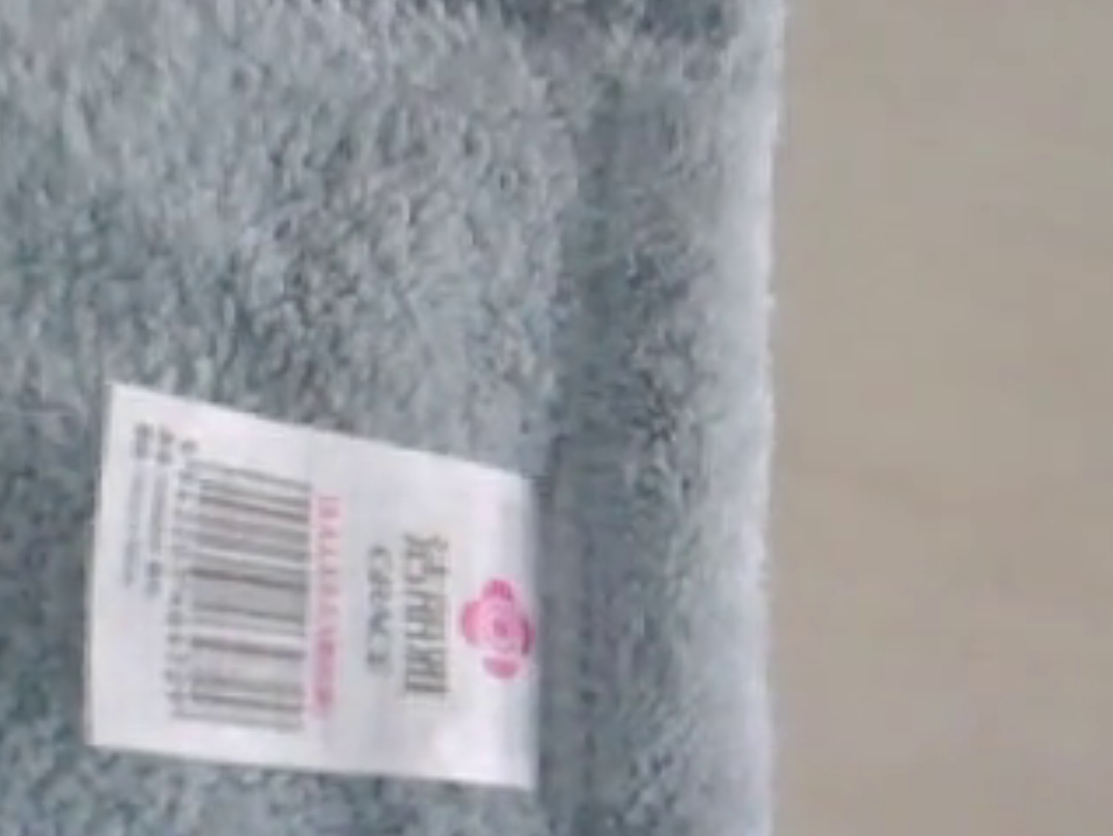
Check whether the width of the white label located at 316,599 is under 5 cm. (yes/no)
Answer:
Yes
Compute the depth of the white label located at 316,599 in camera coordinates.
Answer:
Around 15.3 cm
